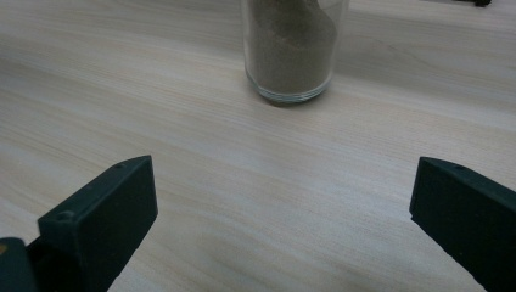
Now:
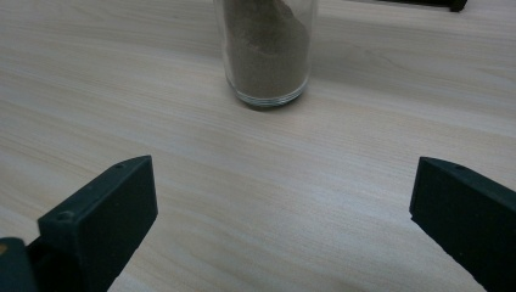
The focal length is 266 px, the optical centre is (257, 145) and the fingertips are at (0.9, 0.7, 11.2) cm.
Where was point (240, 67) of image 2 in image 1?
[263, 60]
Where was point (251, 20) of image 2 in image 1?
[278, 10]
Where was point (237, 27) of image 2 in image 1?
[263, 17]
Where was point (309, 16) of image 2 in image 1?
[339, 8]
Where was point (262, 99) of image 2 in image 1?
[284, 94]
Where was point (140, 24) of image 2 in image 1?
[152, 14]
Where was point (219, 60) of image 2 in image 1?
[239, 53]
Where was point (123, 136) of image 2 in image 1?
[137, 132]
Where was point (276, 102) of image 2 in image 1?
[299, 99]
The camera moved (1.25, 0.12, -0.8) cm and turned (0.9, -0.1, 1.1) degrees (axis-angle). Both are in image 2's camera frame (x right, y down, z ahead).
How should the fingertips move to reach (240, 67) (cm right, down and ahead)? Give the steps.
Match in image 1: (263, 60)
Lens distortion: small
Without the rotation = (263, 60) rotated by (-0.9, 0.1, -1.1) degrees = (262, 64)
Shift in x = 262 - 240 = 22 px
Pixels from centre = 262 - 257 = 5 px
Depth = (focal length * move right - pixels from centre * move ahead) / shift = (266 * 1.25 - 5 * (-0.8)) / 22 = (332.5 - (-4)) / 22 = 336.5 / 22 = 15.3 cm
Right of the camera = (x - centre x) * depth / focal length = (240 - 257) * 15.3 / 266 = -1.0 cm
Down from the camera = (y - centre y) * depth / focal length = (67 - 145) * 15.3 / 266 = -4.5 cm
From the fingertips = (right, down, depth) - fingertips = (-1.0, -4.5, 15.3) - (0.9, 0.7, 11.2) = (-1.9, -5.2, 4.1) cm
Between the fingers? no
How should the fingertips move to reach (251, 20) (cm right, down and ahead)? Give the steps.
Match in image 1: (278, 10)
Lens distortion: small
Without the rotation = (278, 10) rotated by (-0.9, 0.1, -1.1) degrees = (276, 15)
Shift in x = 276 - 251 = 25 px
Pixels from centre = 276 - 257 = 19 px
Depth = (focal length * move right - pixels from centre * move ahead) / shift = (266 * 1.25 - 19 * (-0.8)) / 25 = (332.5 - (-15.2)) / 25 = 347.7 / 25 = 13.9 cm
Right of the camera = (x - centre x) * depth / focal length = (251 - 257) * 13.9 / 266 = -0.3 cm
Down from the camera = (y - centre y) * depth / focal length = (20 - 145) * 13.9 / 266 = -6.5 cm
From the fingertips = (right, down, depth) - fingertips = (-0.3, -6.5, 13.9) - (0.9, 0.7, 11.2) = (-1.2, -7.2, 2.7) cm
Between the fingers? no
